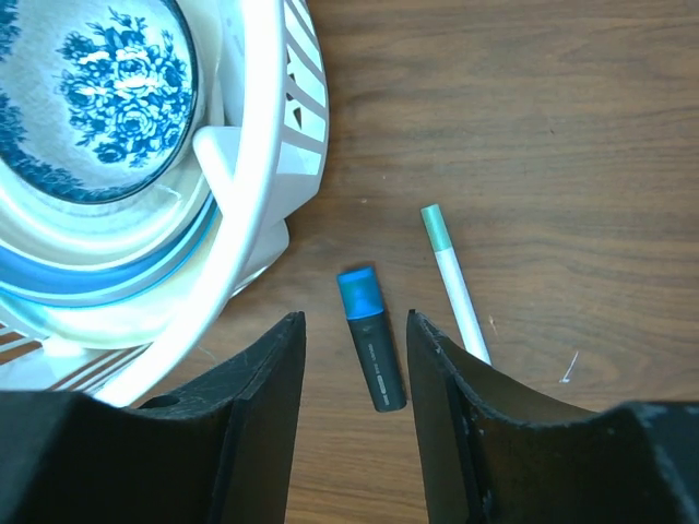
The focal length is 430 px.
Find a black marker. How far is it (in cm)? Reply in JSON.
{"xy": [371, 349], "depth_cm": 30.0}
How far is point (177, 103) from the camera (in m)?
0.241
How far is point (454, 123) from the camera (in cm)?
28.0
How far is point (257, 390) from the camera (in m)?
0.082
